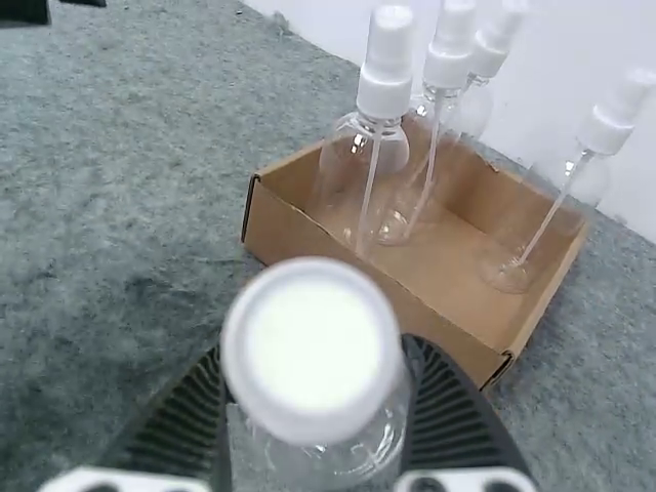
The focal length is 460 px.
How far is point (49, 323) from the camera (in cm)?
24.3
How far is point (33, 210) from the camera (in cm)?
29.2
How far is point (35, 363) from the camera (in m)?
0.226
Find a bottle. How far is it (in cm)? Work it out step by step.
Pixel: (318, 376)
Edges: (233, 395), (402, 352)
Apparent size = √((402 - 233)² + (395 - 352)²) = 174 px
Physical size ≈ 4.2 cm
Distance = focal length × physical size / apparent size = 460 × 4.2 / 174 = 11.1 cm
